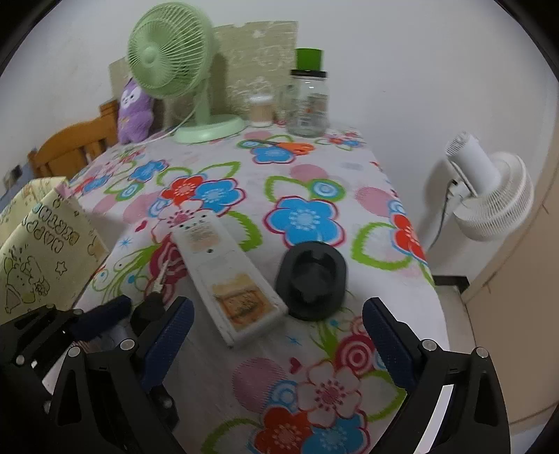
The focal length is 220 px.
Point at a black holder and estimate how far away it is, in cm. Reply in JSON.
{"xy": [311, 279], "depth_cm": 15.5}
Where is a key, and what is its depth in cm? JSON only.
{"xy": [150, 307], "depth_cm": 13.8}
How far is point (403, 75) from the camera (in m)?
0.36
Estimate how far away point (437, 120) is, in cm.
41.7
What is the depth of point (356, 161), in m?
0.33
